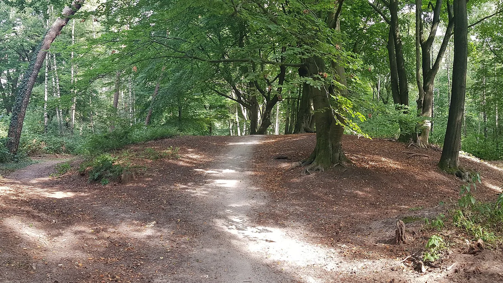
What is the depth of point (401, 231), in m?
5.31
